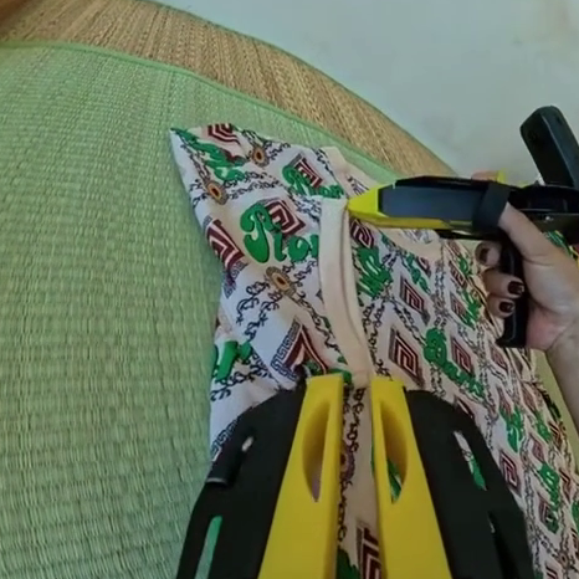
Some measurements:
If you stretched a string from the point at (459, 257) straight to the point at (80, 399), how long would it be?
~0.686 m
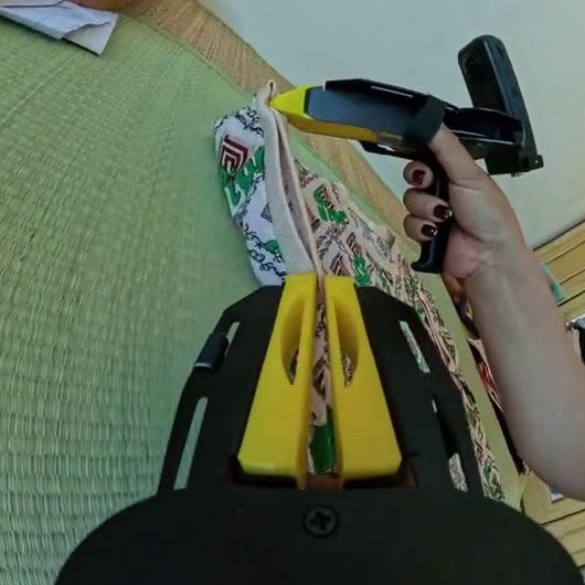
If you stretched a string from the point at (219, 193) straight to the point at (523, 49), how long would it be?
~1.161 m
